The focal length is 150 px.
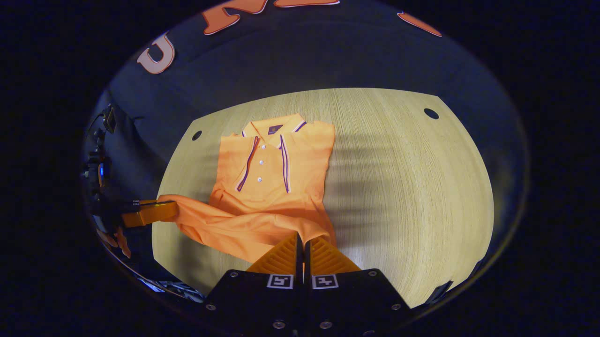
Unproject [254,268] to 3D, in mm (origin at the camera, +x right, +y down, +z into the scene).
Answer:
(-32, 76, 80)

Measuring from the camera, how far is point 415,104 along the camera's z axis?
31.9 centimetres

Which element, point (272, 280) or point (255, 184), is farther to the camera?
point (255, 184)

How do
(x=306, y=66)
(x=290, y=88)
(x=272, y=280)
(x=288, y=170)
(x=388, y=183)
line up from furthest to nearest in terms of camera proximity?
(x=290, y=88), (x=306, y=66), (x=288, y=170), (x=388, y=183), (x=272, y=280)

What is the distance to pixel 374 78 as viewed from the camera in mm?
341

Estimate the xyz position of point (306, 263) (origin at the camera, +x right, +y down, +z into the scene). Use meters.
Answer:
(0.004, 0.075, 0.090)

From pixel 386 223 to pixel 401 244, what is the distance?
0.167ft

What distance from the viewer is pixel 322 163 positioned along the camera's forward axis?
27.3 cm

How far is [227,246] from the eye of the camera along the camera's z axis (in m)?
0.201

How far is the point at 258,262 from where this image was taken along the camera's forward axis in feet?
0.288

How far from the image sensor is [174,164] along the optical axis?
0.427m

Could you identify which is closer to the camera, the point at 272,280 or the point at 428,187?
the point at 272,280

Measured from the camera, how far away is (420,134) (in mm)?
265

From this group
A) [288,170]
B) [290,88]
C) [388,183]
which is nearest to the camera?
[388,183]

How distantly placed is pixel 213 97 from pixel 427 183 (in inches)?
28.28

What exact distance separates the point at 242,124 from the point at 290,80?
222mm

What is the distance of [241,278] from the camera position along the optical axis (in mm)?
60

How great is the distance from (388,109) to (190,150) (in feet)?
2.162

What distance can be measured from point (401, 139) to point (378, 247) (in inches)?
10.00

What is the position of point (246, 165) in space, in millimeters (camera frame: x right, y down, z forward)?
(-120, -17, 314)

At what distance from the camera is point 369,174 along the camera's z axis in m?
0.250

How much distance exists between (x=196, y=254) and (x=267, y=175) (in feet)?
0.918
